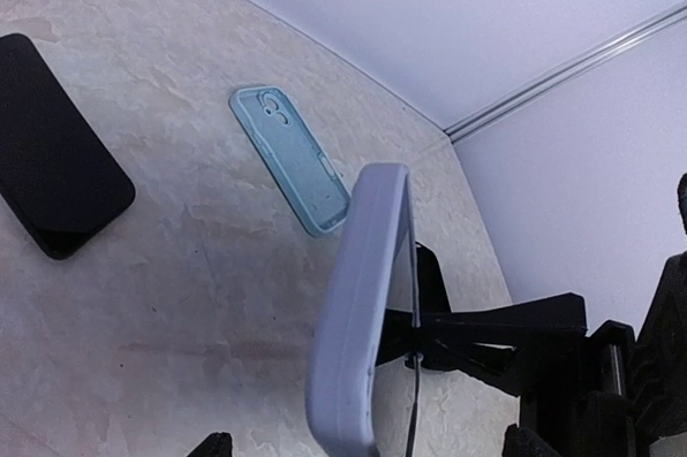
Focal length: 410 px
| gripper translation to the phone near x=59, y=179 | 0.166 m left, 0.046 m up, 0.113 m forward |
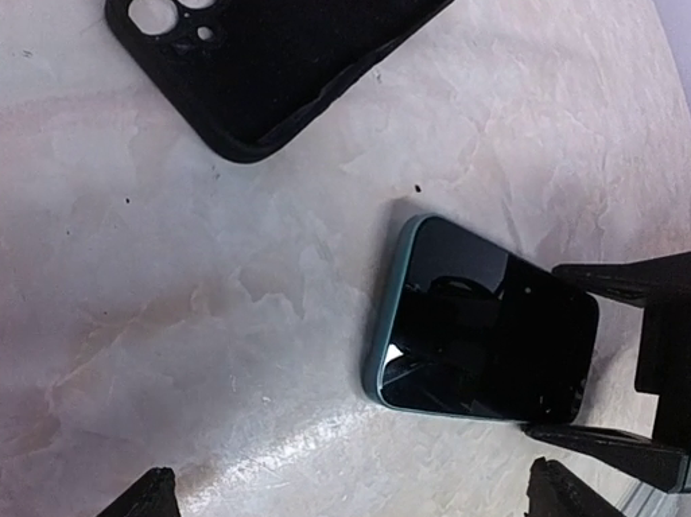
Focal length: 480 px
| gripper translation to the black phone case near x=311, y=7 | 0.014 m left, 0.100 m up, 0.118 m forward |
